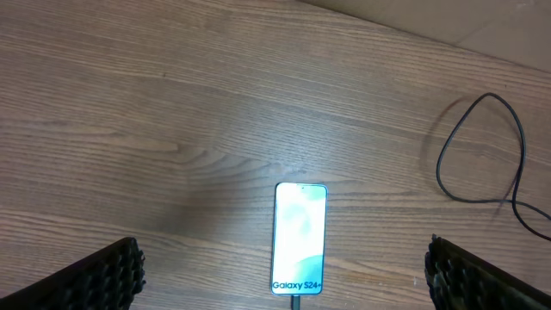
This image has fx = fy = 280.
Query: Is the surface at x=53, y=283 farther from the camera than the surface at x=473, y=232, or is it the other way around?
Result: The surface at x=473, y=232
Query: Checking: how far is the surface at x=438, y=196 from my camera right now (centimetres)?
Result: ~44.9 cm
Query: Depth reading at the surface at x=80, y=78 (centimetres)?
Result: ~37.3 cm
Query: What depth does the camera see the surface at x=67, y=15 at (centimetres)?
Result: ~37.4 cm
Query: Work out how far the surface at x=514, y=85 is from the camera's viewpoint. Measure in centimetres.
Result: ~48.4 cm
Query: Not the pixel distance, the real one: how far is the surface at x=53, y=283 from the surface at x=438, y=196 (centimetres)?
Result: ~49.8 cm
